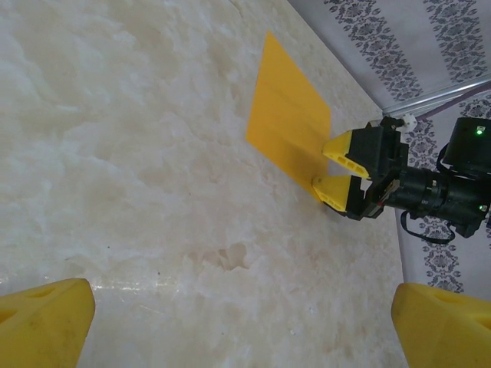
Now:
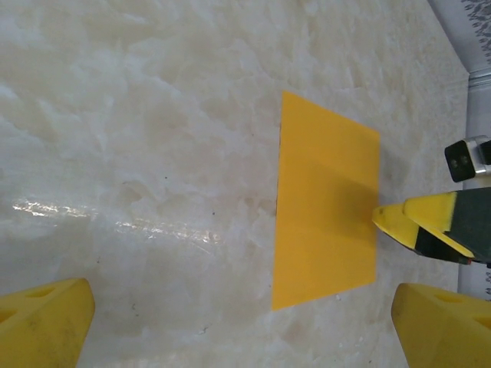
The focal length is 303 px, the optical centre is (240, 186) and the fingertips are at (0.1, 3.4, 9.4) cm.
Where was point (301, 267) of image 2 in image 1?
[251, 309]
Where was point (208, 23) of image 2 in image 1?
[138, 102]
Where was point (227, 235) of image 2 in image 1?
[174, 292]
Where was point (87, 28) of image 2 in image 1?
[22, 123]
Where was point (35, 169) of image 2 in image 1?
out of view
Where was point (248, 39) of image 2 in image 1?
[176, 111]
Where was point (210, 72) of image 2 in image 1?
[144, 144]
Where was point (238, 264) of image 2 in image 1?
[188, 318]
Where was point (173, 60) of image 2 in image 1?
[108, 139]
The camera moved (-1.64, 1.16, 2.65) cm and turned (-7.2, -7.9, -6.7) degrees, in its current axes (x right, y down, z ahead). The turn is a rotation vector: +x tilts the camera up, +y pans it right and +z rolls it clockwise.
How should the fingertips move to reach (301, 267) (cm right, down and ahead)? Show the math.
In image 1: (251, 309)
Lens distortion: small
With the camera's turn undone = (251, 309) rotated by (7.2, 7.9, 6.7) degrees = (280, 271)
Parallax in x = 280 - 301 = -21 px
Pixels from centre = 280 - 240 = 40 px
Depth = (focal length * move right - pixels from centre * move ahead) / parallax = (303 * (-1.64) - 40 * 2.65) / (-21) = (-496.92 - 106) / (-21) = -602.92 / (-21) = 28.7 cm
Right of the camera = (x - centre x) * depth / focal length = (301 - 240) * 28.7 / 303 = 5.8 cm
Down from the camera = (y - centre y) * depth / focal length = (267 - 186) * 28.7 / 303 = 7.7 cm
From the fingertips = (right, down, depth) - fingertips = (5.8, 7.7, 28.7) - (0.1, 3.4, 9.4) = (5.7, 4.3, 19.3) cm
Is that point where the fingertips would close? no
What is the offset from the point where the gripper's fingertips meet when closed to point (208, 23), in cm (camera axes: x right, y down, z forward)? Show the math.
In image 1: (138, 102)
Lens distortion: small
With the camera's turn undone = (138, 102) rotated by (7.2, 7.9, 6.7) degrees = (192, 54)
Parallax in y = 54 - 23 = 31 px
Pixels from centre = 54 - 186 = -132 px
Depth = (focal length * move down - pixels from centre * move ahead) / parallax = (303 * 1.16 - (-132) * 2.65) / 31 = (351.48 - (-349.8)) / 31 = 701.28 / 31 = 22.6 cm
Right of the camera = (x - centre x) * depth / focal length = (208 - 240) * 22.6 / 303 = -2.4 cm
Down from the camera = (y - centre y) * depth / focal length = (23 - 186) * 22.6 / 303 = -12.2 cm
From the fingertips = (right, down, depth) - fingertips = (-2.4, -12.2, 22.6) - (0.1, 3.4, 9.4) = (-2.5, -15.6, 13.2) cm
Is that point where the fingertips would close? no
